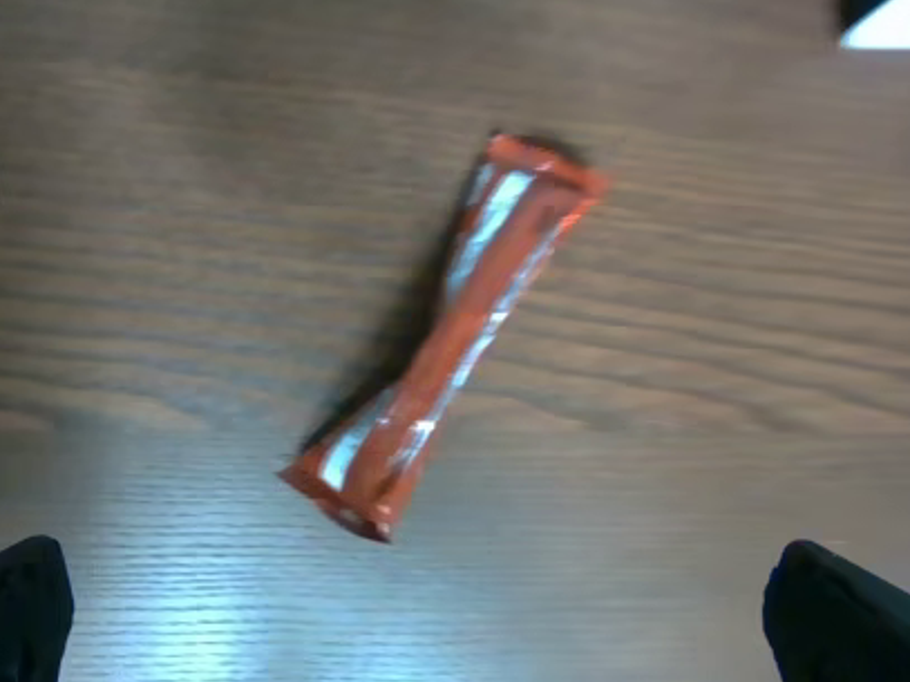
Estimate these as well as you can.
### Please tell me the depth of the orange bar at (533, 195) as seen from the camera. A rough figure will do.
The camera is 29 cm from the orange bar at (533, 195).

### How much lateral travel brings the tool tip in line with the orange bar at (533, 195)? A rough figure will do.
Just about 5 cm right.

